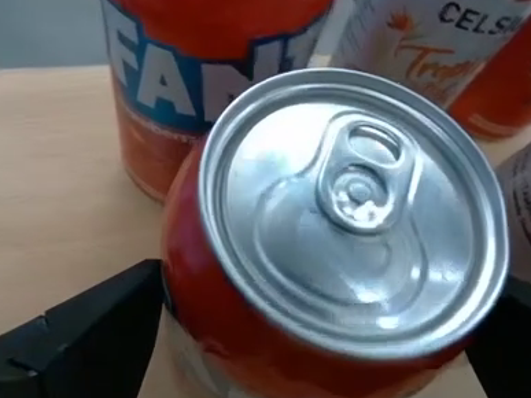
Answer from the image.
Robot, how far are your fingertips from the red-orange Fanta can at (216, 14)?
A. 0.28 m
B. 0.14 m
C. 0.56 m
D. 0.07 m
D.
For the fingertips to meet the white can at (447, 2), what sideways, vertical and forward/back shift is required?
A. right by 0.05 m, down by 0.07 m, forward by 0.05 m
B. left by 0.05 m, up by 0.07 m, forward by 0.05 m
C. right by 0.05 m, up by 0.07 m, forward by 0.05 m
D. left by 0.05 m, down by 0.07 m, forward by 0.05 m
C.
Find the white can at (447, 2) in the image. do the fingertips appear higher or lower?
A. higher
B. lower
B.
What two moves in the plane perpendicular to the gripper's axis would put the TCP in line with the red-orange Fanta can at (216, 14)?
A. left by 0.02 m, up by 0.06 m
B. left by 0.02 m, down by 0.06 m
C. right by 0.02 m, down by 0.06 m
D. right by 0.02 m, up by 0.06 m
A.
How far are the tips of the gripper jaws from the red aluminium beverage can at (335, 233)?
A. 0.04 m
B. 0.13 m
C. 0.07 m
A.
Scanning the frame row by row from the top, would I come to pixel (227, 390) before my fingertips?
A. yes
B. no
B.
